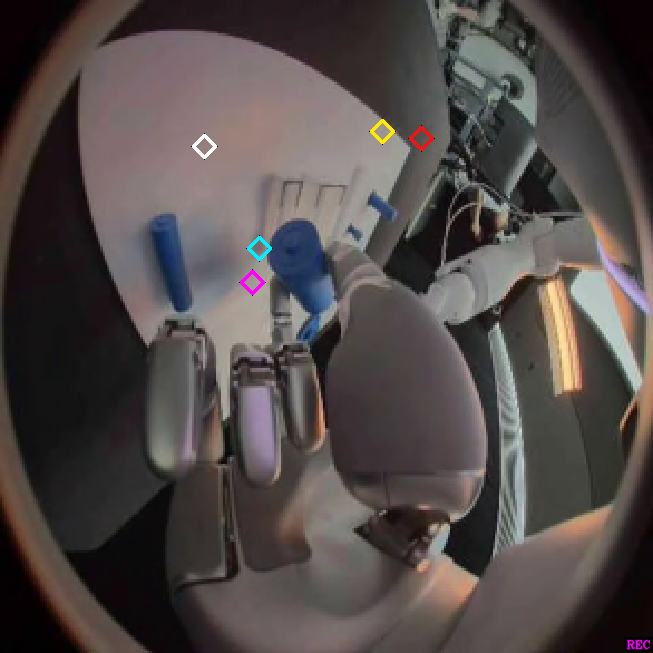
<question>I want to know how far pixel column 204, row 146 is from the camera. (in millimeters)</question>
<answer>65</answer>
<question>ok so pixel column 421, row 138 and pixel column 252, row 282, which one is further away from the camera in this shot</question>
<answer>pixel column 421, row 138</answer>
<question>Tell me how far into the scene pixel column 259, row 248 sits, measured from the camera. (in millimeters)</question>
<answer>145</answer>
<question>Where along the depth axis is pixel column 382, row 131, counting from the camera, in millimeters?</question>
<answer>165</answer>
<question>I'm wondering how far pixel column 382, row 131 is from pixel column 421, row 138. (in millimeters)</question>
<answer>187</answer>
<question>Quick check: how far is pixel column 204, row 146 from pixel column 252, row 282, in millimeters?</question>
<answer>107</answer>
